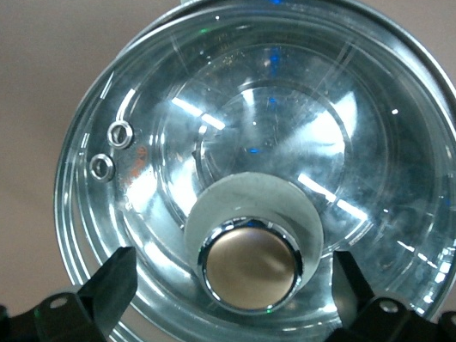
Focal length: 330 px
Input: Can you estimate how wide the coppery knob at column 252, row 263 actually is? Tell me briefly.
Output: About 1.4 inches.
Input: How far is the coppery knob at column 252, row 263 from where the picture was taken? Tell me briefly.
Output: Somewhere near 5.1 inches.
